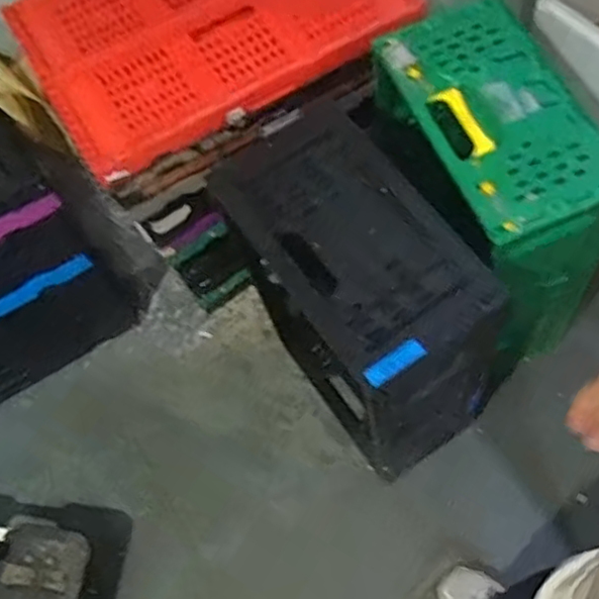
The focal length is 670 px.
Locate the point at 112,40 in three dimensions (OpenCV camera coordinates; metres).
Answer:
(-0.294, -0.413, 1.151)

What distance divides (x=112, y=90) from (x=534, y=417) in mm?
989

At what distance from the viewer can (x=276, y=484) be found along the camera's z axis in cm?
125.0

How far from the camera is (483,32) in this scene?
0.99 metres

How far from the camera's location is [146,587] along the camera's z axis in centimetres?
124.5

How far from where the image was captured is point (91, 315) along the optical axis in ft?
4.78

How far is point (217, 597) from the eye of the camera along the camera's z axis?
1211mm

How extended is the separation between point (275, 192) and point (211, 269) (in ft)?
1.63

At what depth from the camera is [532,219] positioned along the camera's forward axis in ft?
2.80

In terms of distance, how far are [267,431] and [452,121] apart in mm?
745

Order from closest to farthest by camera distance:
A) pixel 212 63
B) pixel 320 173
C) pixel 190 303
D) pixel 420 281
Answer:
pixel 420 281, pixel 320 173, pixel 212 63, pixel 190 303

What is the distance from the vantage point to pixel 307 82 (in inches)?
43.77

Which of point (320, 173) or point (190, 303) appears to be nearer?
point (320, 173)

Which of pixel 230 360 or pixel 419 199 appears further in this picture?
pixel 230 360

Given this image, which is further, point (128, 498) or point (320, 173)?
point (128, 498)

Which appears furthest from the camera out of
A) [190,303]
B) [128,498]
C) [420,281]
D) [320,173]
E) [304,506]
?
[190,303]

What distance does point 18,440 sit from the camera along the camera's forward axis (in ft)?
4.86

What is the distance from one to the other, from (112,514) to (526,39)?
1130 mm

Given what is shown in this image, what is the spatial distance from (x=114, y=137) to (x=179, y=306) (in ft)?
1.84

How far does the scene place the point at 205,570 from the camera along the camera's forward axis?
1.22 metres

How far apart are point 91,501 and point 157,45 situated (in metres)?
0.86

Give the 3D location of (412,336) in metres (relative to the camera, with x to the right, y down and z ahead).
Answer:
(0.141, 0.047, 0.815)

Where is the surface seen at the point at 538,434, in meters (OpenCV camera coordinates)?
(0.496, 0.280, 1.325)
